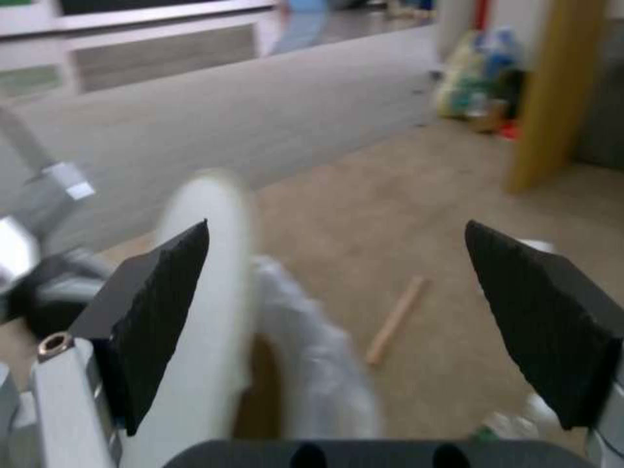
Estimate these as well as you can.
Q1. I'm wondering how far the spot at (571, 32) is from the spot at (389, 86).
Options: 3.6 m | 1.3 m | 2.2 m
A1. 1.3 m

Q2. When you look at this picture and think about how far things are from the camera, which would you say is nearer, the spot at (481, 125) or the spot at (389, 86)?
Options: the spot at (481, 125) | the spot at (389, 86)
A2. the spot at (481, 125)

Q3. Say whether the spot at (340, 149) is located less than 2 m from the camera that shot this.
Options: No | Yes
A3. Yes

Q4. What's the distance between the spot at (129, 191) and the spot at (340, 149)?
Options: 0.9 m | 1.8 m
A4. 0.9 m

